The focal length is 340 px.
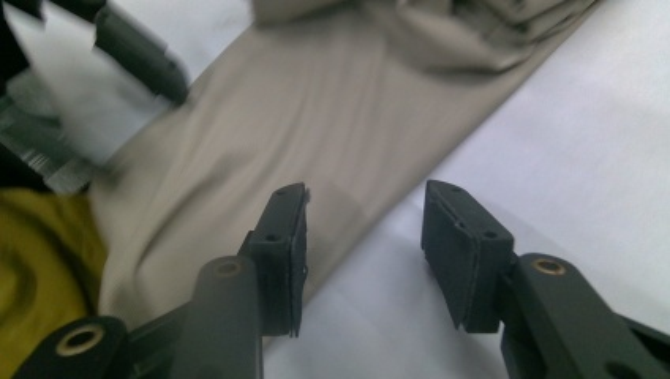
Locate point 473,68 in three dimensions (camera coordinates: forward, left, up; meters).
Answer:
(0.134, -0.054, 0.047)

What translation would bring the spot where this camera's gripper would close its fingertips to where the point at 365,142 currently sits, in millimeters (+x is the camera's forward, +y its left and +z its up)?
(2, -2, 22)

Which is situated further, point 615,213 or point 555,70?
point 555,70

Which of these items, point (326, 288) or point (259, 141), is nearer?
point (326, 288)

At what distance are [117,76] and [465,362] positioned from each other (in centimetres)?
19.5

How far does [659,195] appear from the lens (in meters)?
0.101

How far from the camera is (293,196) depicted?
9.0 centimetres

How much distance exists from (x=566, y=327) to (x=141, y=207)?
0.136 meters

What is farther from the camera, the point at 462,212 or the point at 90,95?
the point at 90,95

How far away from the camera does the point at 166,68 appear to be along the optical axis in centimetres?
13.9

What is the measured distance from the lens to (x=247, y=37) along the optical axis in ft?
0.544

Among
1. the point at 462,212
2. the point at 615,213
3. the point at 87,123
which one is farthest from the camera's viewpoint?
the point at 87,123

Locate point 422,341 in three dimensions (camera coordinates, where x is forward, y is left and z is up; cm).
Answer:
(10.9, -2.8, -4.9)

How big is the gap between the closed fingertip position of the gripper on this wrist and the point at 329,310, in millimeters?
37

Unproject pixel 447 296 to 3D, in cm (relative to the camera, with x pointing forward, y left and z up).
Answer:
(8.2, -2.7, -2.6)

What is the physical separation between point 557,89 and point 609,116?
1.9 cm

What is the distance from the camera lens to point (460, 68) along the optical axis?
136 mm

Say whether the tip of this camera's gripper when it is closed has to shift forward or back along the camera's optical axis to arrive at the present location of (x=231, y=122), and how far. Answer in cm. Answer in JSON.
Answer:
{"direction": "forward", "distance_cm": 3.8}

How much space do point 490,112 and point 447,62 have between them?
0.027 meters

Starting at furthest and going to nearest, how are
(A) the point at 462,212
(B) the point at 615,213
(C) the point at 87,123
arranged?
(C) the point at 87,123, (B) the point at 615,213, (A) the point at 462,212

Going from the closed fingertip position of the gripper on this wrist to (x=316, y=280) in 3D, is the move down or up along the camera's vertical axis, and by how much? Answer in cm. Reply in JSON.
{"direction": "down", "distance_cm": 2.1}

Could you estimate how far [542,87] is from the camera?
0.408 feet

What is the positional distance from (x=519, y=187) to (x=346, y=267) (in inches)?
2.42

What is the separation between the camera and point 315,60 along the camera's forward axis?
155 mm

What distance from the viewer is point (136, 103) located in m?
0.164

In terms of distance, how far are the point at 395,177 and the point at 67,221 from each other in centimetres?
26.8

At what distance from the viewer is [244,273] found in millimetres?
65
